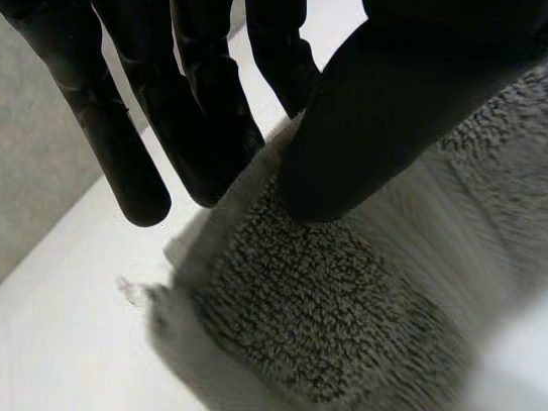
Measure how far the spot at pixel (5, 328) and the spot at pixel (57, 228) are from each other. Report lengths in mm.
182 mm

The spot at pixel (74, 378) is how far from the camera? Report lengths in mm.
363 mm

is the spot at pixel (35, 250) nearer to camera compared to the spot at pixel (5, 328)
(Y/N)
N

Compute the depth difference, the spot at pixel (57, 228) minus the spot at pixel (158, 269). Report lengths in mm.
240 mm

If I drew a straight line from the spot at pixel (158, 269) to the spot at pixel (35, 250), how long would it be? Report lengths in mm.
363 mm

